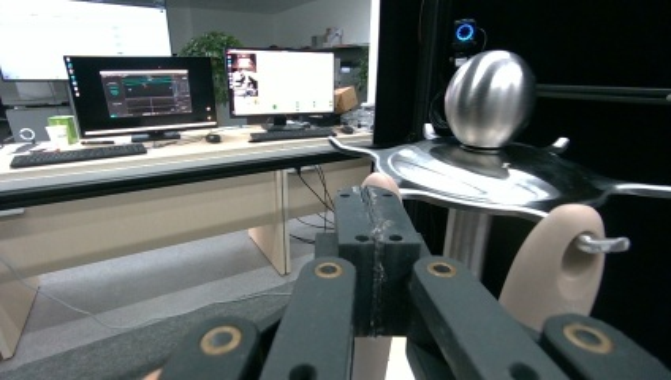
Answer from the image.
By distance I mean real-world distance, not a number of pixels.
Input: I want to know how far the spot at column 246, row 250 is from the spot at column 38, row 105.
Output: about 4.20 meters
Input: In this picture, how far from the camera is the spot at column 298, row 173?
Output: about 1.79 meters
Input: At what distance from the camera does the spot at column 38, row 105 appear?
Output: about 4.43 meters
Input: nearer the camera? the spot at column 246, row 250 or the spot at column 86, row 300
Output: the spot at column 86, row 300
